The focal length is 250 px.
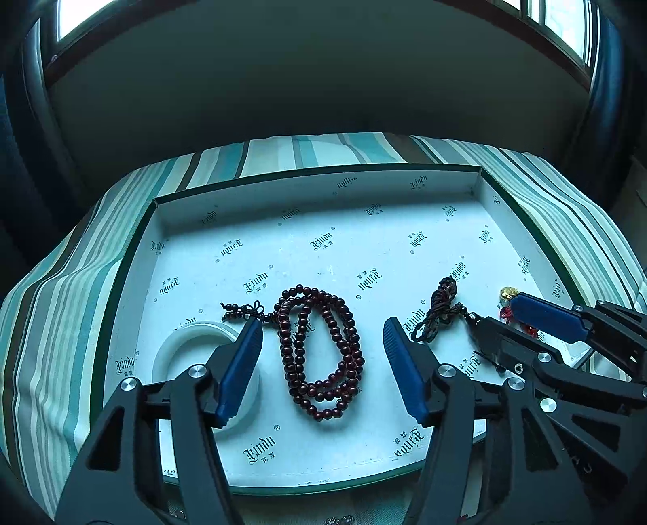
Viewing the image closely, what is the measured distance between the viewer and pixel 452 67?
0.441 m

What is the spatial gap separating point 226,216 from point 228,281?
0.070m

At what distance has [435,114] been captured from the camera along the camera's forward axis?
0.558 metres

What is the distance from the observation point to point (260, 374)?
0.127 metres

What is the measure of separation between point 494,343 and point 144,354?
0.222m

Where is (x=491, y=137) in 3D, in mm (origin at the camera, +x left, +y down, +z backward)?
(-569, -420, -617)

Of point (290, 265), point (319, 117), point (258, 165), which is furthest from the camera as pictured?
point (319, 117)

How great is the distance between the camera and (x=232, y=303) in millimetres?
157

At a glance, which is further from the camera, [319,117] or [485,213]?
[319,117]

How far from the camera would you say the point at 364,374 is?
127 millimetres

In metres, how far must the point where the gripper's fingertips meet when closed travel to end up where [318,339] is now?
0.016

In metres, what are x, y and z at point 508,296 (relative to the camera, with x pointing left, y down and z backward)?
(-0.137, 0.025, -0.145)

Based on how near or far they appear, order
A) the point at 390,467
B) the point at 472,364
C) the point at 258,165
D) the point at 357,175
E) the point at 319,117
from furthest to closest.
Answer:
the point at 319,117 → the point at 258,165 → the point at 357,175 → the point at 472,364 → the point at 390,467

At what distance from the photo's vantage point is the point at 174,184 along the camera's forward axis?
11.59 inches

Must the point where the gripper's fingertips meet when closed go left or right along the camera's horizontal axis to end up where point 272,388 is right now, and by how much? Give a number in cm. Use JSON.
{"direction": "left", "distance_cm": 2.8}

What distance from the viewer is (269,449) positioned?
0.100m

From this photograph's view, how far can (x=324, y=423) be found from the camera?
0.361 ft

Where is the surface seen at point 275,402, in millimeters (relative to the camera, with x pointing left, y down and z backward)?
(26, 76, -117)

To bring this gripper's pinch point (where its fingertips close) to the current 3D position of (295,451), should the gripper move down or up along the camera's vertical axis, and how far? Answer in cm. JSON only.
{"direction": "down", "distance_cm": 6.3}

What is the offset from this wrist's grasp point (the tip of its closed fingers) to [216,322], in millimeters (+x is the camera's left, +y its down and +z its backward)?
(64, 2, -7)

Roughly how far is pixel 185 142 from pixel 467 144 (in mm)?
651

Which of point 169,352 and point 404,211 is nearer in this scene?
point 169,352

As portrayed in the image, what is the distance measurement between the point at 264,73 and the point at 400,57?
0.328 meters

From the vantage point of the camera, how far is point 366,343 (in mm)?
140

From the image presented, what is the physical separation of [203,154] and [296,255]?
289mm

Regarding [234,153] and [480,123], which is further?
[480,123]

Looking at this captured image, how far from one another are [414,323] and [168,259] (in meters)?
0.197
